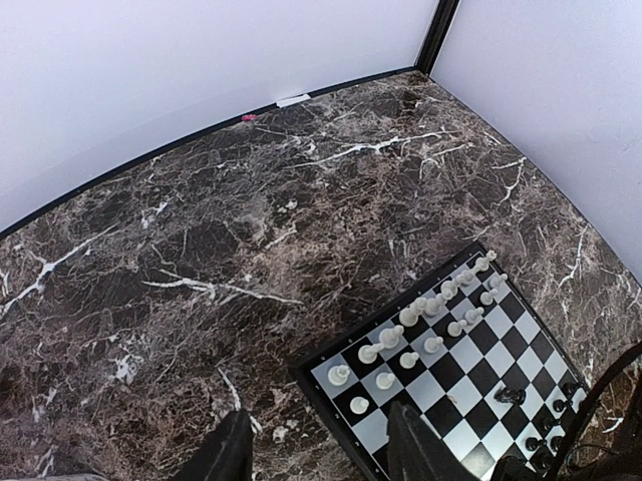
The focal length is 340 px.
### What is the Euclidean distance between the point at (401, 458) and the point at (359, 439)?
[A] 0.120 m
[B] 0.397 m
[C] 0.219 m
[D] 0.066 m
[C] 0.219 m

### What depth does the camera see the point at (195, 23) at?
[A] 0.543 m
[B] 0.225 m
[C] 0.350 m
[C] 0.350 m

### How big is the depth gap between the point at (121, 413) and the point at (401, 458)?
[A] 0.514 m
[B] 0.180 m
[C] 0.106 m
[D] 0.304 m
[B] 0.180 m

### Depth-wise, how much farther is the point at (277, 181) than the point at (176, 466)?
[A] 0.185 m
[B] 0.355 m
[A] 0.185 m

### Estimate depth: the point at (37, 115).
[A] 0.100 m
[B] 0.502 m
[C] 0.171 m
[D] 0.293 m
[D] 0.293 m

